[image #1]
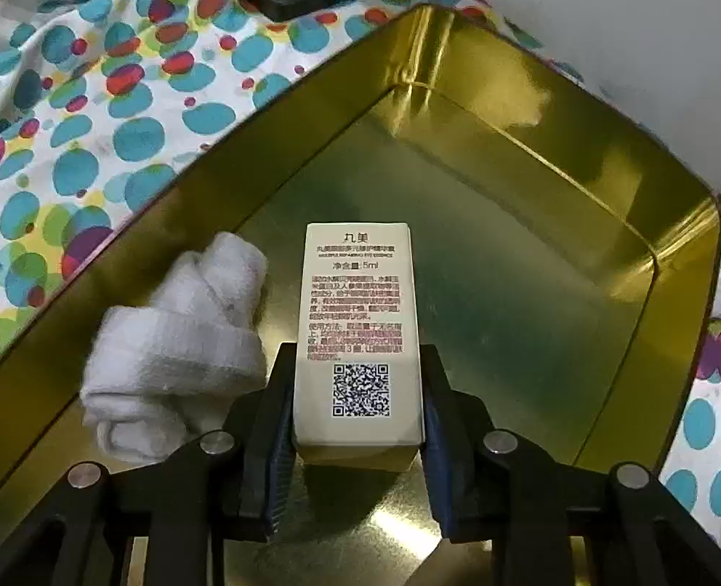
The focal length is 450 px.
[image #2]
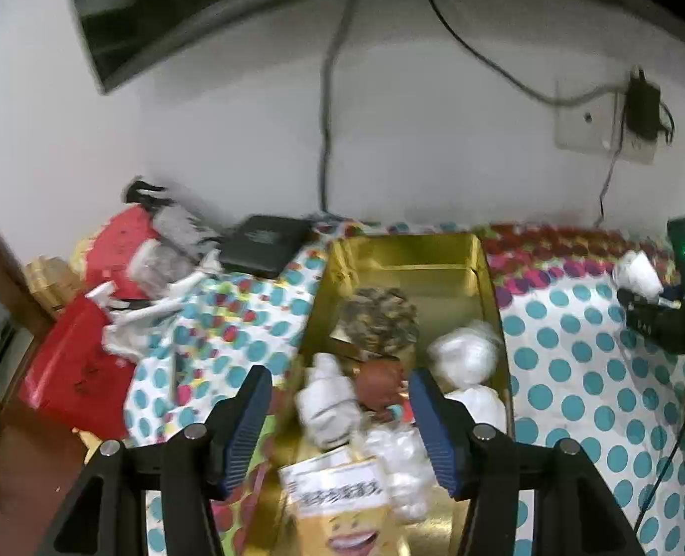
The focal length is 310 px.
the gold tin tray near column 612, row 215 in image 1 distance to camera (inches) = 7.1
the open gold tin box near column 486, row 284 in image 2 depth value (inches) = 9.9
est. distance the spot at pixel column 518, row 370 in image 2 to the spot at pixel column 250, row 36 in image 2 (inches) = 17.6
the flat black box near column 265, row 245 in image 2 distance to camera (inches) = 15.5
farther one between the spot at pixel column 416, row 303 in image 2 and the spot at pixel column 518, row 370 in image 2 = spot at pixel column 416, row 303 in image 2
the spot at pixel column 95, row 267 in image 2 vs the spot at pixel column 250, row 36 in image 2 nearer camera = spot at pixel column 250, row 36 in image 2
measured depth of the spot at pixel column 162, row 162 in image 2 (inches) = 16.2
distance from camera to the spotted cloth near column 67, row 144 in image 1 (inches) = 6.8
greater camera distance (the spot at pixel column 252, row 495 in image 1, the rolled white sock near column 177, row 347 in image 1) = rolled white sock near column 177, row 347 in image 1
